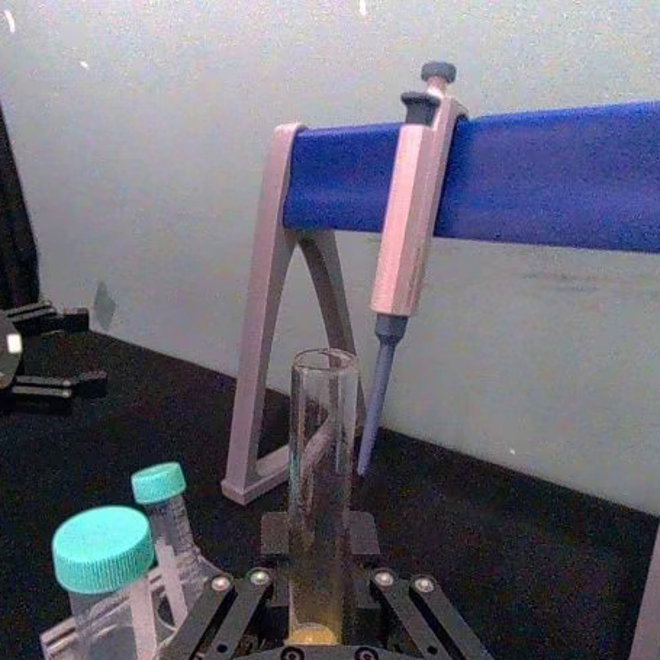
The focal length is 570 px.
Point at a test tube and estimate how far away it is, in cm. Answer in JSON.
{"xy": [325, 376], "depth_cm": 12.7}
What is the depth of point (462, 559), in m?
0.363
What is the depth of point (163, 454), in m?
0.510
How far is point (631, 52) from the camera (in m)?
0.340
